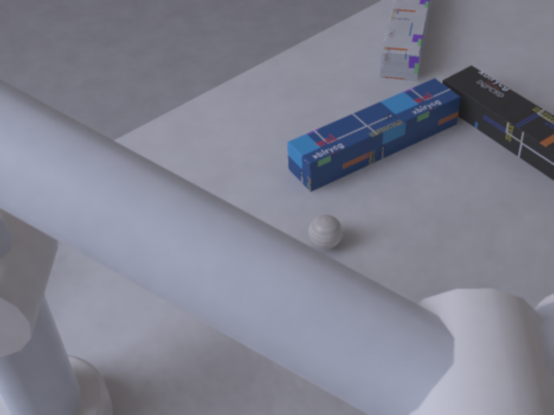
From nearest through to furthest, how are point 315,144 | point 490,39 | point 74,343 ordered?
point 74,343 < point 315,144 < point 490,39

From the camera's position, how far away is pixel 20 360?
580 mm

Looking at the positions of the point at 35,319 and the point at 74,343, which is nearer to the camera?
the point at 35,319

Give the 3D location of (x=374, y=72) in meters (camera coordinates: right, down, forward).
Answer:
(0.120, -0.167, 1.022)

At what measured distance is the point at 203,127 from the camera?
96.0 cm

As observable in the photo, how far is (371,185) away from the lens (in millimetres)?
877

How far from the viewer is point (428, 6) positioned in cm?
105.3

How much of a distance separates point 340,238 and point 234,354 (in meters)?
0.158

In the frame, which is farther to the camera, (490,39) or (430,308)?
(490,39)

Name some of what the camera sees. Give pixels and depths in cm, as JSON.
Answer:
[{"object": "box", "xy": [372, 134], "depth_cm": 87.4}]

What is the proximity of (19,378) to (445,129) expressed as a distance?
548 mm

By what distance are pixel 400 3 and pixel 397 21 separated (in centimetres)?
4.3

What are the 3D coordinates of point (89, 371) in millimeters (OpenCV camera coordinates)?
(-154, 135, 682)

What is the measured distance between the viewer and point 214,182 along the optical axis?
0.891 metres

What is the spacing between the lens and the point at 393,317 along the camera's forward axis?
0.369m

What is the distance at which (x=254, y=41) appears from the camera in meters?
2.322

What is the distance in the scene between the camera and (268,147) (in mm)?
929

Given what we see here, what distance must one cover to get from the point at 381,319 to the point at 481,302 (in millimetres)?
50
